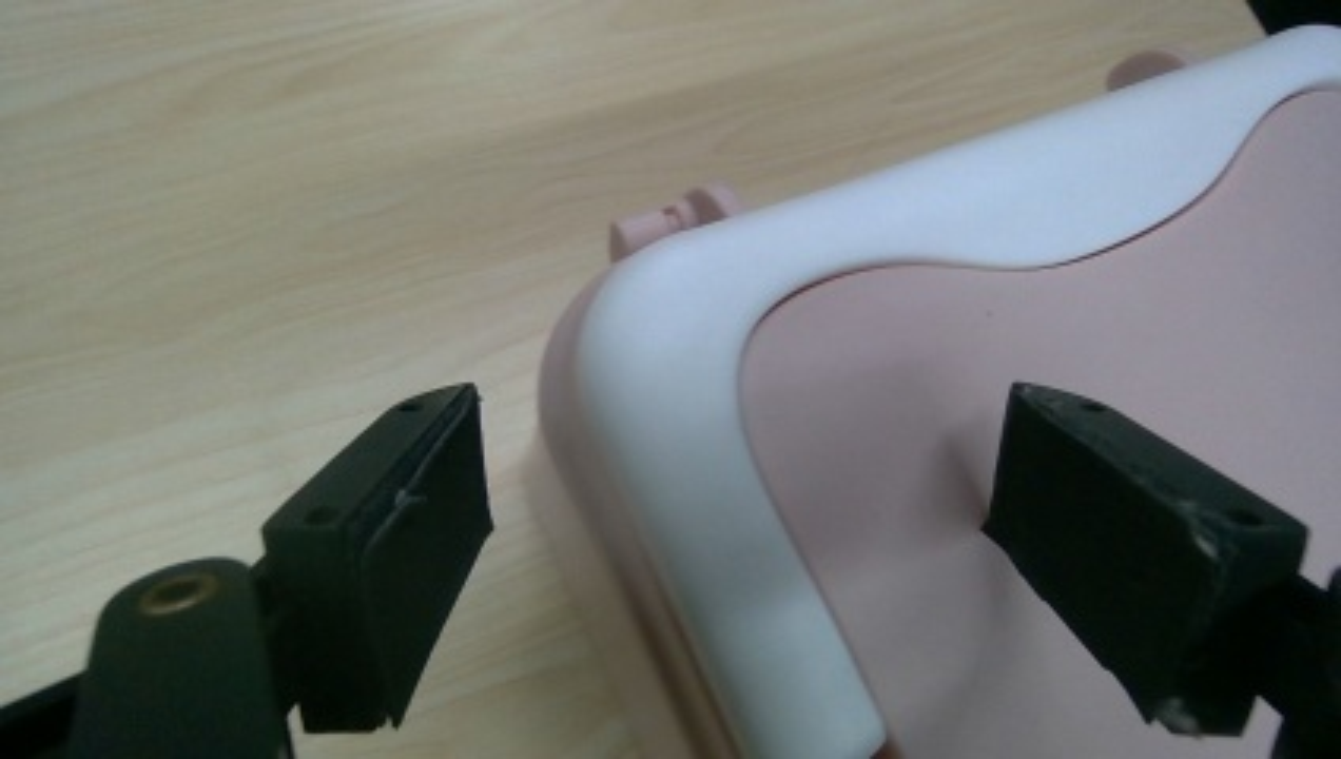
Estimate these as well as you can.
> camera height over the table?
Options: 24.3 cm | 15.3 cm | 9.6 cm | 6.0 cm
24.3 cm
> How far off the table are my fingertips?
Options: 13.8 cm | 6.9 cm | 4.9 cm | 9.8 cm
13.8 cm
